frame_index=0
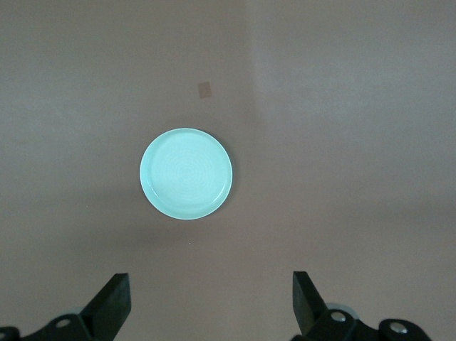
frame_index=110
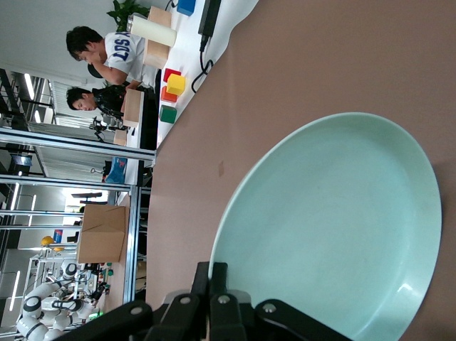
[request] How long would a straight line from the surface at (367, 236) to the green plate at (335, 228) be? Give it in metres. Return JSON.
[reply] {"result_m": 0.029}
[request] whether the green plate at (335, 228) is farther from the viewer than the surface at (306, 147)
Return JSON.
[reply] {"result": true}
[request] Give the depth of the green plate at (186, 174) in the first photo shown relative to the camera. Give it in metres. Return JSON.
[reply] {"result_m": 0.564}
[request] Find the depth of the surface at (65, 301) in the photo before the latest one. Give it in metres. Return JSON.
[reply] {"result_m": 0.605}
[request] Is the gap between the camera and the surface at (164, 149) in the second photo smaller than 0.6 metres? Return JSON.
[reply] {"result": false}
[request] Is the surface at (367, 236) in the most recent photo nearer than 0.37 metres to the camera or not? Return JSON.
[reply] {"result": true}
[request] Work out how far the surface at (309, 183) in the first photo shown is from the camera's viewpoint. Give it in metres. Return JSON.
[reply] {"result_m": 0.566}
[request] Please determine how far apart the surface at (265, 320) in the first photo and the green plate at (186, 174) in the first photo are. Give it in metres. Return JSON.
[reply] {"result_m": 0.367}
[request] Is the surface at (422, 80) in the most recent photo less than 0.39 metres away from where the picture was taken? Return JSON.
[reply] {"result": true}
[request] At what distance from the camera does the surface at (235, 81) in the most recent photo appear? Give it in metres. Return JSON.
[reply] {"result_m": 0.556}
